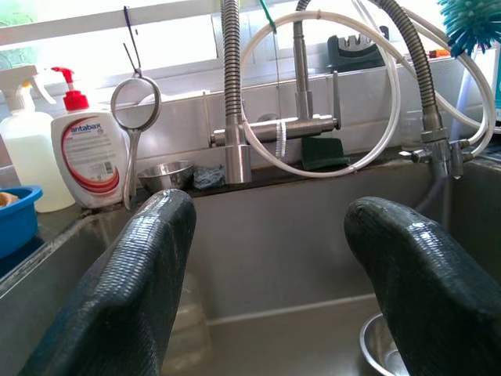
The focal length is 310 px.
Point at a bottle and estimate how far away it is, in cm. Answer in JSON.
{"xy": [25, 131], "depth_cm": 42.9}
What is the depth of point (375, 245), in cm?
8.6
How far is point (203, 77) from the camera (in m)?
0.540
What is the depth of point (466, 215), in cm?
43.1
